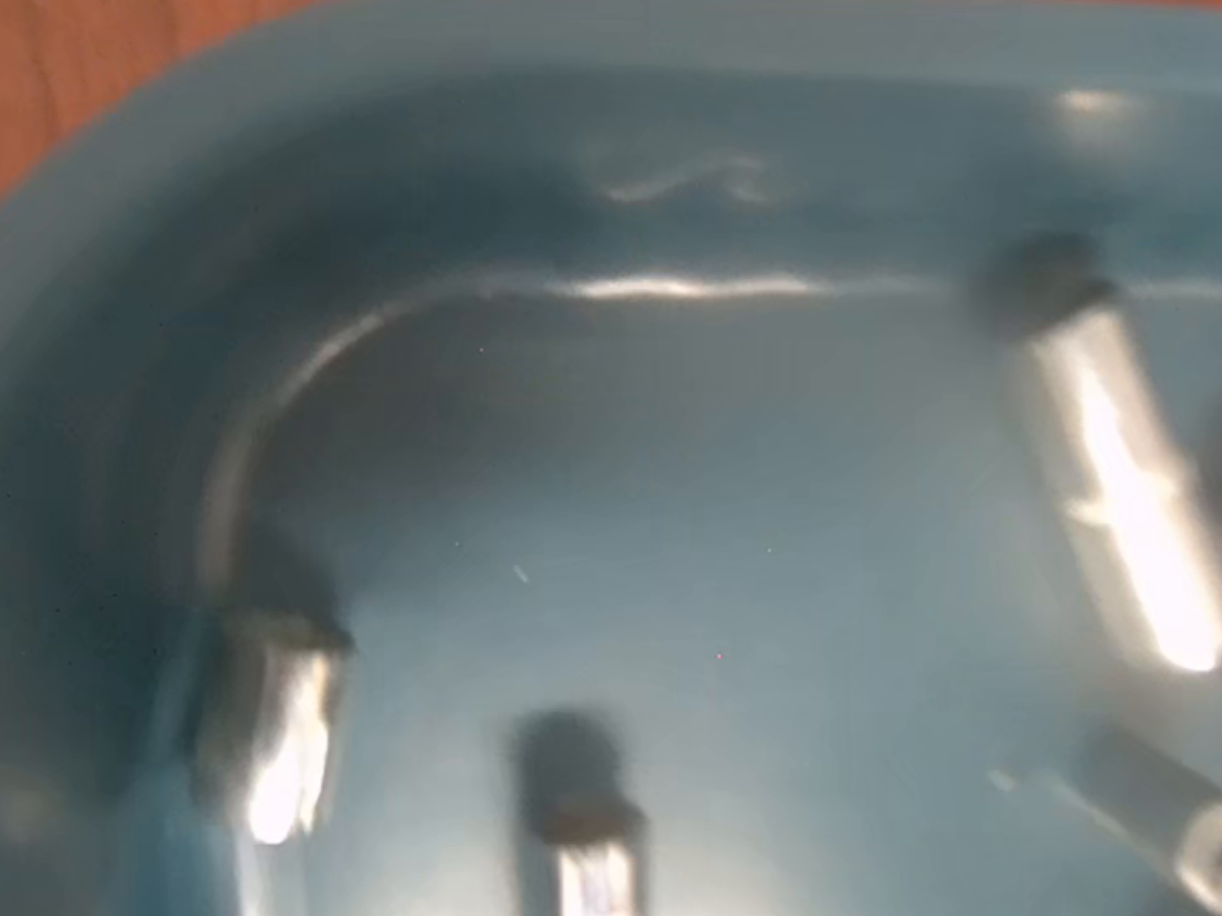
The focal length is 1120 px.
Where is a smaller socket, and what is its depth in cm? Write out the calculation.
Location: (265, 738)
Opposite edges: (201, 720), (336, 737)
Span in the image = √((336 − 201)² + (737 − 720)²) = 136 px
Physical span ≈ 1.5 cm
Depth = focal length × physical span / span in the image = 1120 × 1.5 / 136 = 12.4 cm
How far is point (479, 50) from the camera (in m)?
0.072
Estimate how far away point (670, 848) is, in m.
0.156
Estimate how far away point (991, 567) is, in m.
0.160
